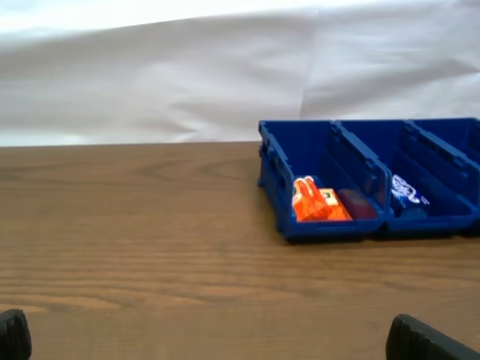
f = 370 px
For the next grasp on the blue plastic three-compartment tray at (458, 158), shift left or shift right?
right
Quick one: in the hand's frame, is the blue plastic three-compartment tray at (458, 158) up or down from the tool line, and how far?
6.0 cm down
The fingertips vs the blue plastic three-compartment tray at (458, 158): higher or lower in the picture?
lower
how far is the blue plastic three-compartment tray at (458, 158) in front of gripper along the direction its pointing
roughly 31.0 cm
